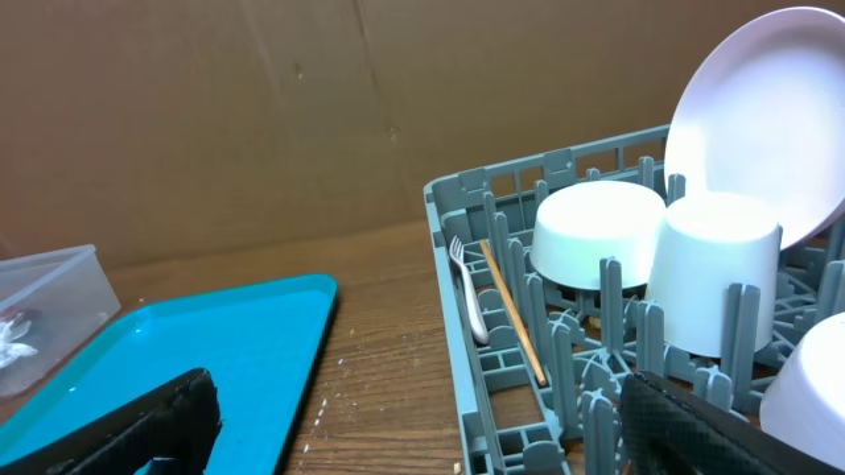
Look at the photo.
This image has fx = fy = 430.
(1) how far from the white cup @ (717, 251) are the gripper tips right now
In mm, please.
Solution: 226 millimeters.
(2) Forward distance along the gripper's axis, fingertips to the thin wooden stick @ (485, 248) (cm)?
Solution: 35.8 centimeters.
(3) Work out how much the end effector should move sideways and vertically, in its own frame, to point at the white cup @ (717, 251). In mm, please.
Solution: Right 169 millimeters / down 37 millimeters.
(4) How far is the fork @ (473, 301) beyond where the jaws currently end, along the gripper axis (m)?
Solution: 0.250 meters.
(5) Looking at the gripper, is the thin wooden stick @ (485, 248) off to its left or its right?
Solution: Right.
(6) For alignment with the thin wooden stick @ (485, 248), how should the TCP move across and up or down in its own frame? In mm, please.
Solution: Right 71 millimeters / down 140 millimeters.
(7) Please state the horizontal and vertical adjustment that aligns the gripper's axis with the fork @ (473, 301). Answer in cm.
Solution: Right 4.6 centimeters / down 13.9 centimeters.
